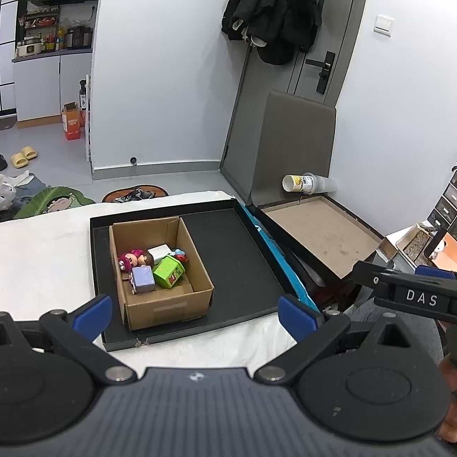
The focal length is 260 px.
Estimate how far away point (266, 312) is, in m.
0.512
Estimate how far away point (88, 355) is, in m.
0.065
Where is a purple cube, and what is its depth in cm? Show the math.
Location: (142, 281)
Opposite edges: (140, 266), (144, 292)
Size in the image = sqrt((144 - 140)**2 + (292 - 266)**2) = 26 px
Actual size ~ 5.1 cm
Distance = focal length * actual size / size in the image = 260 * 5.1 / 26 = 51.0 cm
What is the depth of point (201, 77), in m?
1.384
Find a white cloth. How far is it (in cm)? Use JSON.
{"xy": [29, 267], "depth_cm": 51.2}
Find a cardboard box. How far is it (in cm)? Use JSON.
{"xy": [187, 300], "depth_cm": 43.5}
